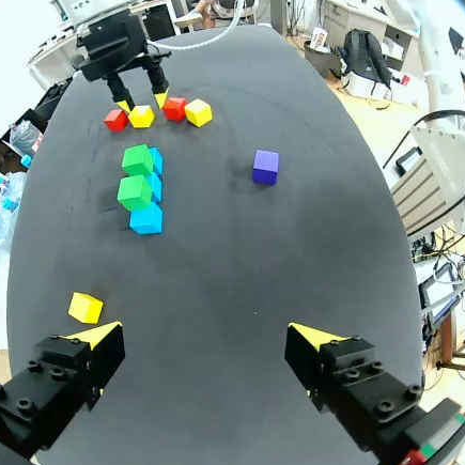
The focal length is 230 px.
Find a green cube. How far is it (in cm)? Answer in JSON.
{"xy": [135, 191], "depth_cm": 23.6}
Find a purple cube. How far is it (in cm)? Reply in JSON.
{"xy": [265, 167], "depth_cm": 25.0}
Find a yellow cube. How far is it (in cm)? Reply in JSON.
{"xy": [84, 308], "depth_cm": 23.9}
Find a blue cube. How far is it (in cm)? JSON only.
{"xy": [144, 220], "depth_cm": 25.7}
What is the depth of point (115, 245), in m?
0.289
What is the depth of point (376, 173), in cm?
25.1
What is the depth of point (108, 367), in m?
0.086
